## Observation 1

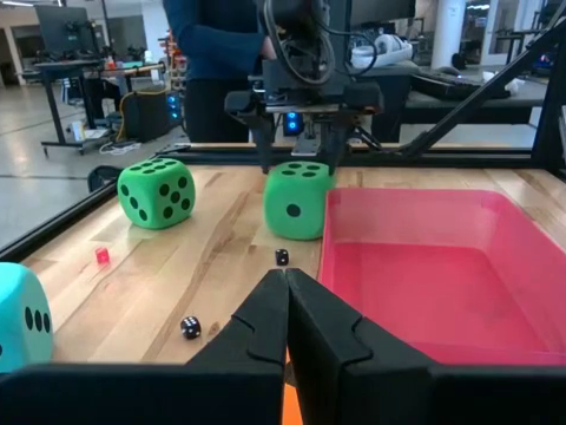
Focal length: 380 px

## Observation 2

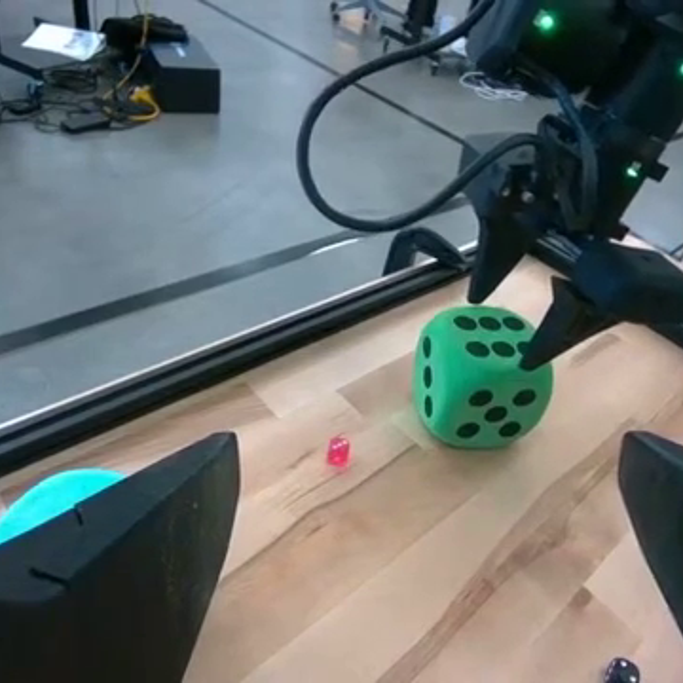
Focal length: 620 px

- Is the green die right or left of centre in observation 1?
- Left
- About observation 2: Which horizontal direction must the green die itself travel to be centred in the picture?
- Left
